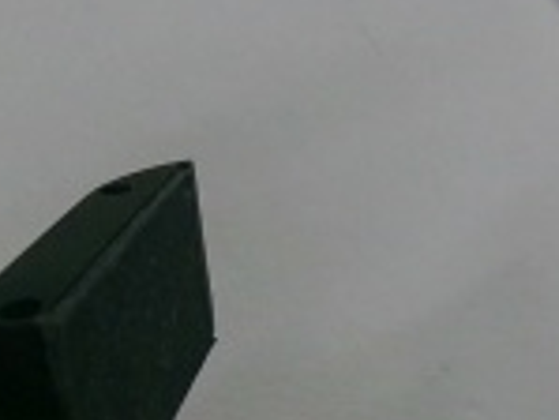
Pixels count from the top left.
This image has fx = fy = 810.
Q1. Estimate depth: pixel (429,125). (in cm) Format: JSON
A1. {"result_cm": 19.0}

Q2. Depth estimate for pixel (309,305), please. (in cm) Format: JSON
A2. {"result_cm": 16.5}

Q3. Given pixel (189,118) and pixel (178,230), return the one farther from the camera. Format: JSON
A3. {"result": "pixel (189,118)"}

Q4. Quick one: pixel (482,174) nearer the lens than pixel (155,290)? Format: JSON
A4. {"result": false}

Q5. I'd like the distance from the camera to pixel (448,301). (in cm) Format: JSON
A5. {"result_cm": 16.5}

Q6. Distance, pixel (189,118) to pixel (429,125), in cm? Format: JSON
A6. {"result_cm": 5.5}

